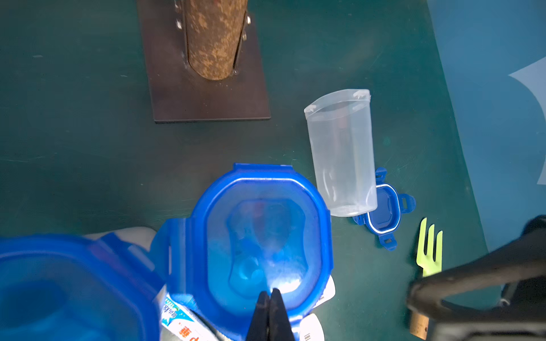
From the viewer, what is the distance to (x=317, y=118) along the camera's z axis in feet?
0.751

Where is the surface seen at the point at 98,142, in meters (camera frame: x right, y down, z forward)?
(-0.174, -0.042, 0.196)

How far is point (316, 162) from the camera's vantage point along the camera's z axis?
247mm

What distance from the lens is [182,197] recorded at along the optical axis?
0.717 feet

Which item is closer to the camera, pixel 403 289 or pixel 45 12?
pixel 45 12

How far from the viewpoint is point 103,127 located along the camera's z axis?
198 mm

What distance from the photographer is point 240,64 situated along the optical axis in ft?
0.823

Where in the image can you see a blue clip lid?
(260, 236)

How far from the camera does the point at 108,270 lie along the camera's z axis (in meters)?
0.079

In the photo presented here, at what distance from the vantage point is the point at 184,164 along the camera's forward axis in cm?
22.2

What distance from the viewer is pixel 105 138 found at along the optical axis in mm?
198

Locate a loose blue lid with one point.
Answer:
(384, 207)

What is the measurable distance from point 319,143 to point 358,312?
247mm

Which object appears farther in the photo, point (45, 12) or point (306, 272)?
point (45, 12)

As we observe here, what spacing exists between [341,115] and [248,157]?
11.9 centimetres

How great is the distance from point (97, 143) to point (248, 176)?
197 mm

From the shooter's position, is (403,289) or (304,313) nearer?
(304,313)

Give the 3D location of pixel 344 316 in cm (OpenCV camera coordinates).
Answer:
(11.2, 18.0, 28.3)

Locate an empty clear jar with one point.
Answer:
(342,153)
